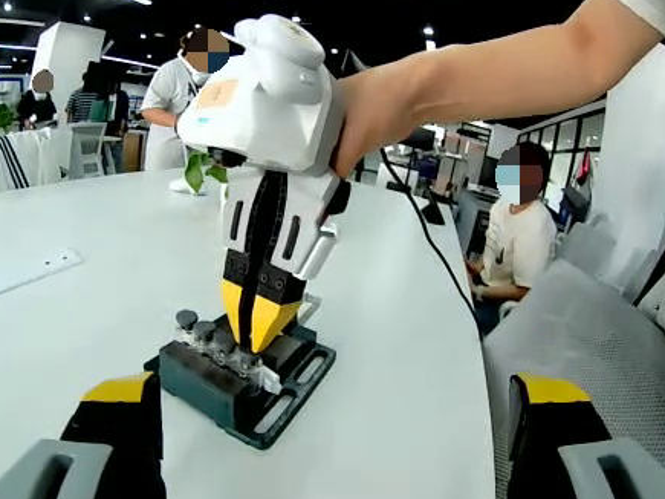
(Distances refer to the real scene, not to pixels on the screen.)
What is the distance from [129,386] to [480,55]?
26.2 cm

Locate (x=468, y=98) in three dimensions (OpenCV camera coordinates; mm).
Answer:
(94, -103, 191)

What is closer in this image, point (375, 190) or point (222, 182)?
point (222, 182)

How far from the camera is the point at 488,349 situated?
39.1 centimetres

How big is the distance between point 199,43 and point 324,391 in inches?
66.09

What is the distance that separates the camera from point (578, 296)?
28.8 cm

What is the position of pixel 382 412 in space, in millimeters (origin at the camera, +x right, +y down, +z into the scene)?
(47, 150, 268)

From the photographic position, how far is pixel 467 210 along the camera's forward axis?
2.756 meters

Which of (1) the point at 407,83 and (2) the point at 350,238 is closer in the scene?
(1) the point at 407,83

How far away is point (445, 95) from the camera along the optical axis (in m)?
0.191

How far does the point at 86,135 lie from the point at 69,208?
2.576 metres

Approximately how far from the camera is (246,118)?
0.132 metres

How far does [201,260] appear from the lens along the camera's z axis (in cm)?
49.4

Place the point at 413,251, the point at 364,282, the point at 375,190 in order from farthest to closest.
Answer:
the point at 375,190 > the point at 413,251 > the point at 364,282

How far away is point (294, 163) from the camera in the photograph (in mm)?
159

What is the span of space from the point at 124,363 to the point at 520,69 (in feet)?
1.337

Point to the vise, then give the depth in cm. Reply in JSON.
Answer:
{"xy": [283, 410], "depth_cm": 24.3}

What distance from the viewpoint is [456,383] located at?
32.2 centimetres
